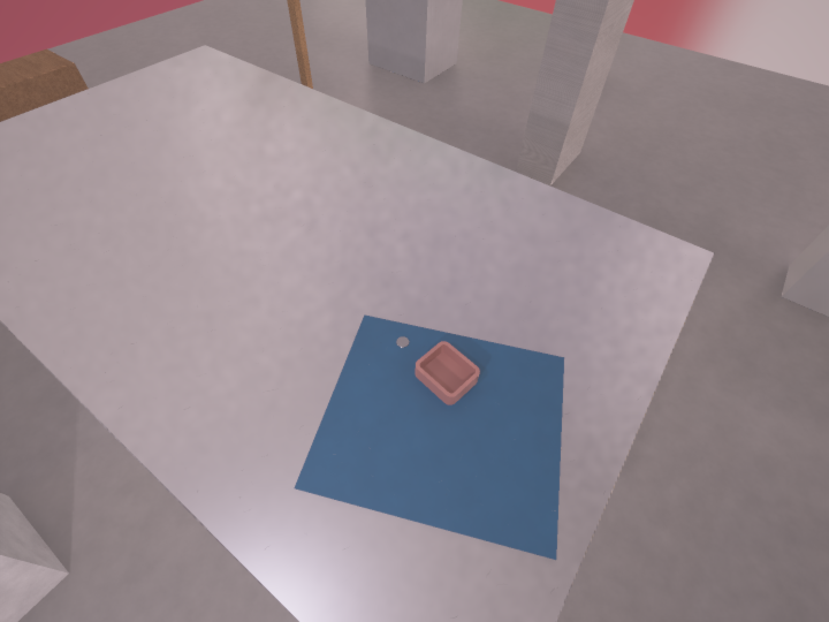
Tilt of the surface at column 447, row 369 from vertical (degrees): 90
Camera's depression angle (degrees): 51
